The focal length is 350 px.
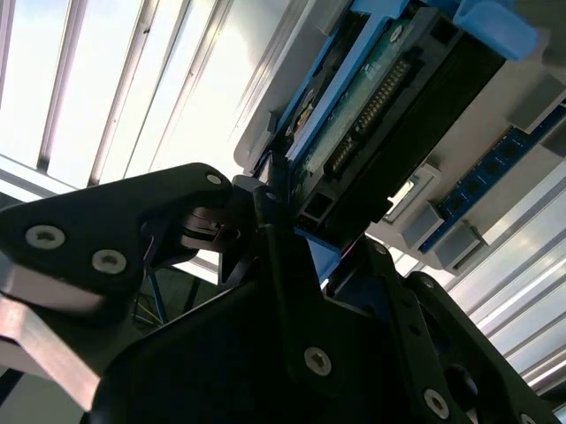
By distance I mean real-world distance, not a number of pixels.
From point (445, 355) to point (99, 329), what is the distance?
3.63 inches

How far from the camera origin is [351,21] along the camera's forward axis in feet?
0.56

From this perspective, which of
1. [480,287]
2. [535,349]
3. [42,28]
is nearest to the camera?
[42,28]

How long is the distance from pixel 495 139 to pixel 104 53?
0.900 ft

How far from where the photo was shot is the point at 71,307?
2.53 inches

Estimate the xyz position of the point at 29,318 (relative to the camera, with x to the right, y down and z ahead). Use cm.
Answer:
(-4.7, 2.0, 6.4)

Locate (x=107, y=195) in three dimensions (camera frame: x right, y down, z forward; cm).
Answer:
(-4.2, -0.3, 8.5)

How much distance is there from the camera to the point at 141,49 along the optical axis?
23.1 centimetres

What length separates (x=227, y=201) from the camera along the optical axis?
11.2cm

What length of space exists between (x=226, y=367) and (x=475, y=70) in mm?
89

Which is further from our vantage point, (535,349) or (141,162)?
(535,349)

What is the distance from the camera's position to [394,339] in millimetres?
84

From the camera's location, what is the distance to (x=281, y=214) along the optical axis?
0.11 m

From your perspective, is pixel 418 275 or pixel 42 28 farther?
pixel 42 28

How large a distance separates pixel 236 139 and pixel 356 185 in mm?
172

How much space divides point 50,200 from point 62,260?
0.02 meters

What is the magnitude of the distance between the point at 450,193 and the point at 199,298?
1.30 metres

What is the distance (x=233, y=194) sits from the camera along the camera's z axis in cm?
11.5

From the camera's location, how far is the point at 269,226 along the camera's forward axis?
0.10m

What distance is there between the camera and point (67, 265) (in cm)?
6.4

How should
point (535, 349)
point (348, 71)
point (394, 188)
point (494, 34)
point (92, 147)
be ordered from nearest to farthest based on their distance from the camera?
1. point (494, 34)
2. point (394, 188)
3. point (348, 71)
4. point (92, 147)
5. point (535, 349)

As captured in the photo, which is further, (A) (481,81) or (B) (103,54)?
(B) (103,54)

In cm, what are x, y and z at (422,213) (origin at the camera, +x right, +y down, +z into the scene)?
(10.9, 0.3, 27.2)
